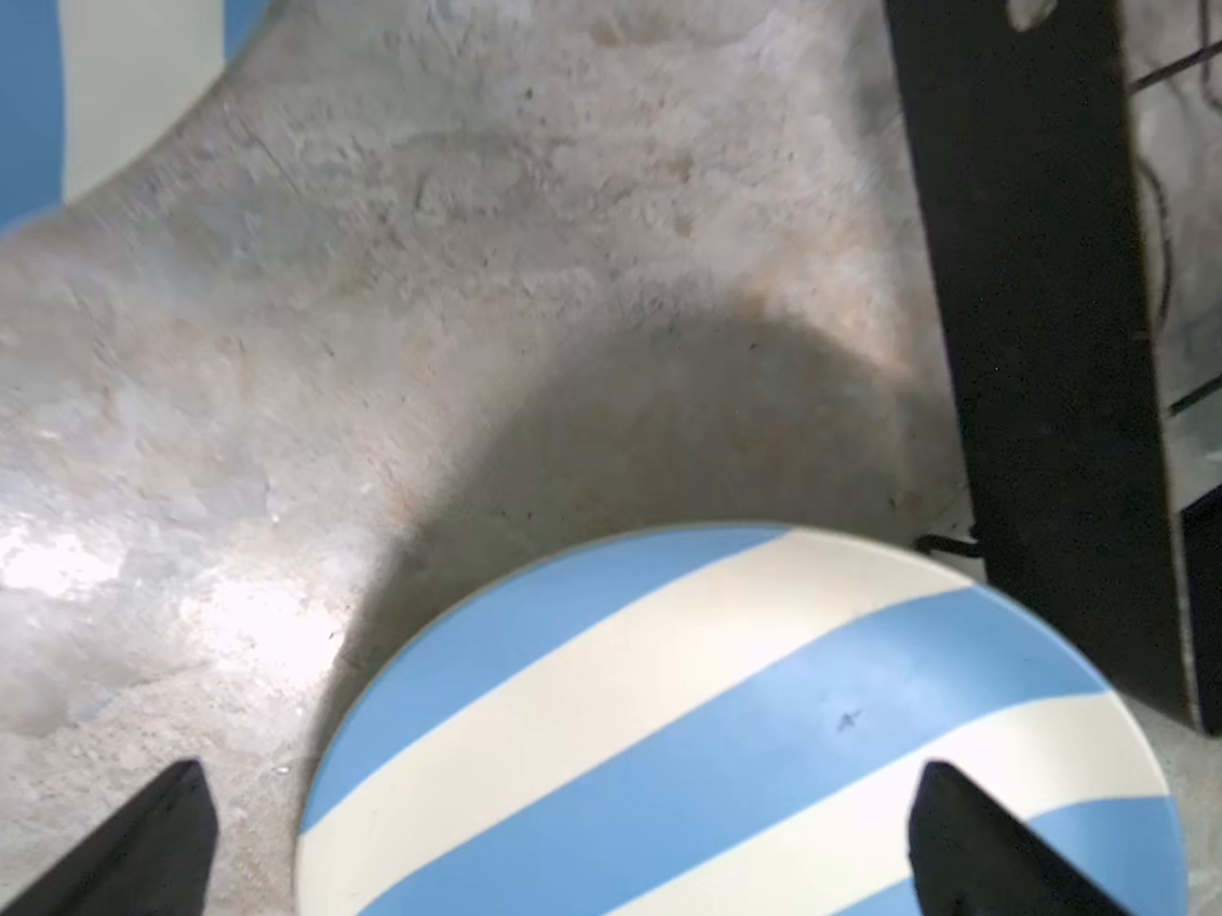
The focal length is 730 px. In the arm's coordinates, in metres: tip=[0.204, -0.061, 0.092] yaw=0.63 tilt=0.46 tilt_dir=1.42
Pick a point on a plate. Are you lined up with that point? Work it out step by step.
Plate: at (621, 772)
Where the gripper would land: (472, 597)
Gap right in the picture ≈ 0.033 m
Gap up in the picture ≈ -0.045 m
Picture right, in the arm's axes = (cos(yaw), sin(yaw)) = (cos(0.63), sin(0.63)) = (0.808, 0.589)
Picture up, in the arm's axes = (-sin(yaw), cos(yaw)) = (-0.589, 0.808)
Move = gap right × picture right + gap up × picture up = 0.033 × (0.808, 0.589) + (-0.045) × (-0.589, 0.808) = (0.053, -0.017) m
Goal = tip + move = (0.204, -0.061) + (0.053, -0.017) = (0.257, -0.078) m
Length of the move = √(0.053² + (-0.017)²) = 0.056 m
Lined up (within 0.02 m)? 0.056 ≥ 0.02, so no
